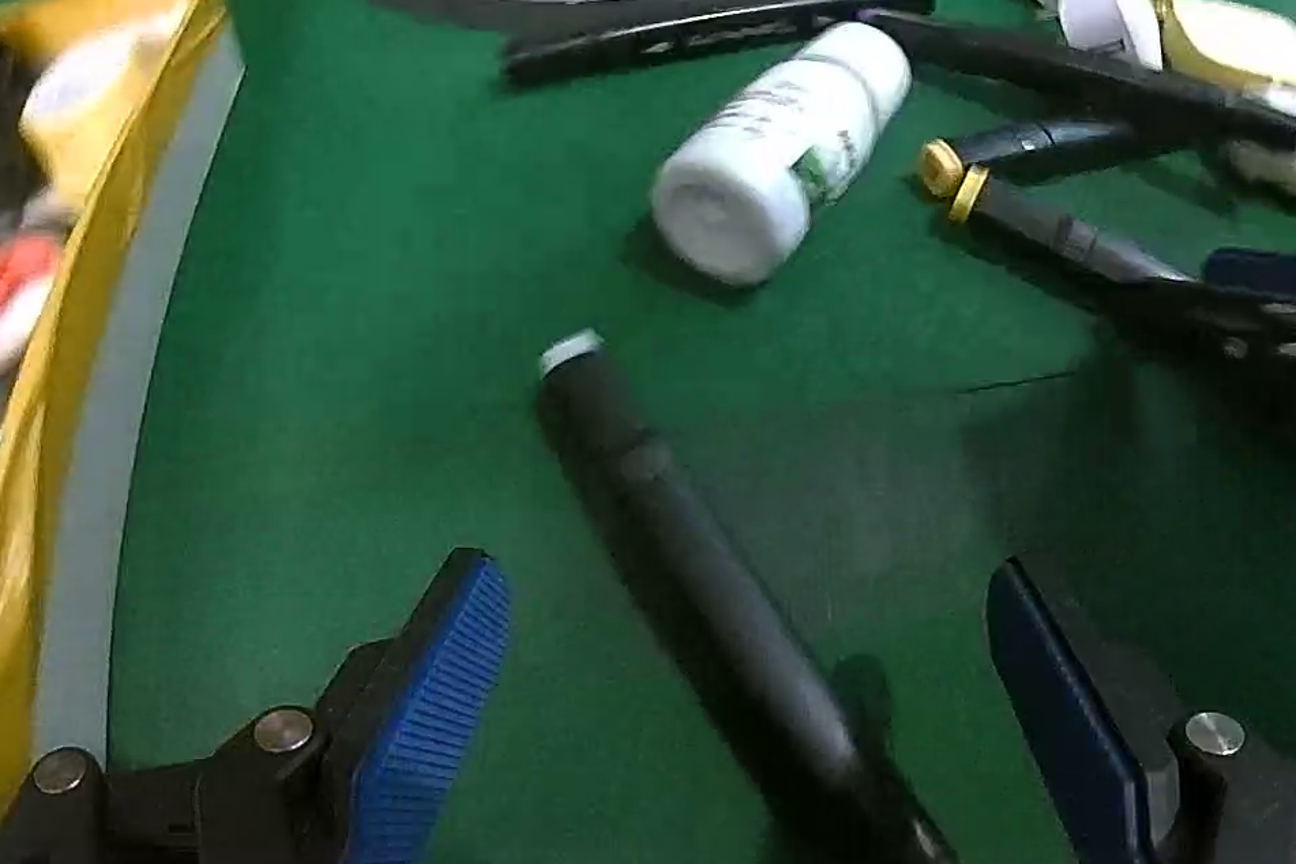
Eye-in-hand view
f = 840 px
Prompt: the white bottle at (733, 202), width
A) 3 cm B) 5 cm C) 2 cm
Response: A

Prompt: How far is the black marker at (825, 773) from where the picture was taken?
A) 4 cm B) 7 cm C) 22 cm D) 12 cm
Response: D

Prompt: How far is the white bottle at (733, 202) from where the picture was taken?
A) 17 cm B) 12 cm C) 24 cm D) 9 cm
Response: A

